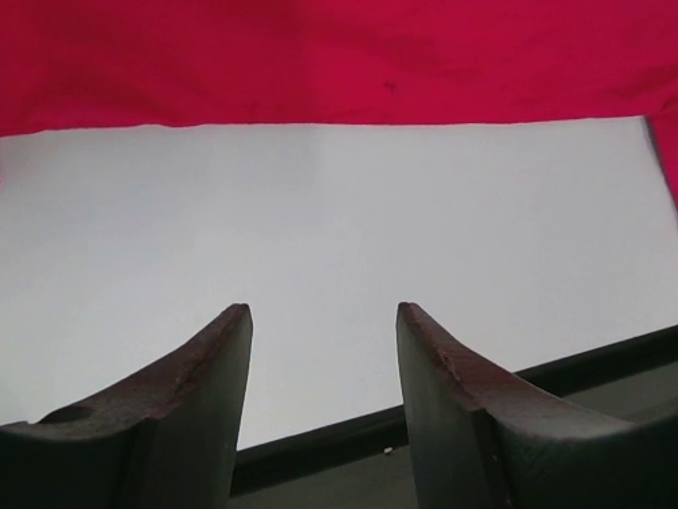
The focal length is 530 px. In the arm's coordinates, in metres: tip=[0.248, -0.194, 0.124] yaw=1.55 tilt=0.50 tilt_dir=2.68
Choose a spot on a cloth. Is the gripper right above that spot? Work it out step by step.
Cloth: at (33, 26)
Going straight down, the gripper lands at: (265, 185)
Error right in the picture ~ -0.085 m
Error up in the picture ~ 0.071 m
Picture right, in the arm's axes = (cos(yaw), sin(yaw)) = (cos(1.55), sin(1.55)) = (0.021, 1.000)
Picture up, in the arm's axes = (-sin(yaw), cos(yaw)) = (-1.000, 0.021)
Move = error right * picture right + error up * picture up = -0.085 * (0.021, 1.000) + 0.071 * (-1.000, 0.021) = (-0.073, -0.084) m
Target = tip + move = (0.248, -0.194) + (-0.073, -0.084) = (0.175, -0.278) m
Length of the move = sqrt((-0.073)**2 + (-0.084)**2) = 0.111 m
Lined up (within 0.02 m)? 0.111 >= 0.02, so no
